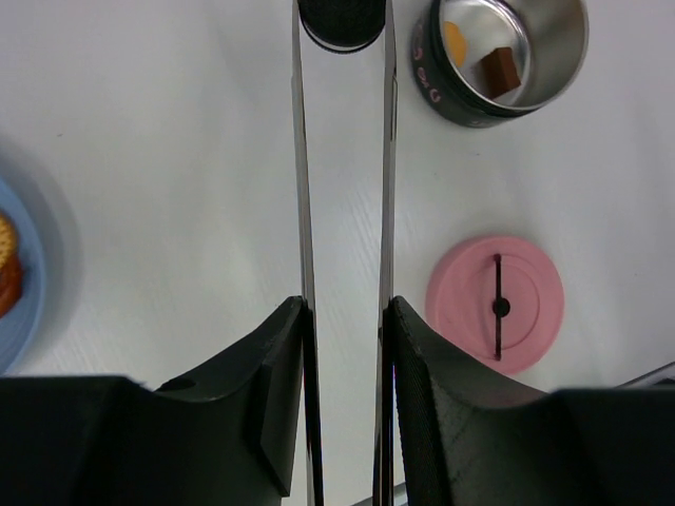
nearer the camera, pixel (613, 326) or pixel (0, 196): Pixel (0, 196).
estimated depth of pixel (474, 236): 36.0 cm.
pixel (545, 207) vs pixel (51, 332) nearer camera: Pixel (51, 332).
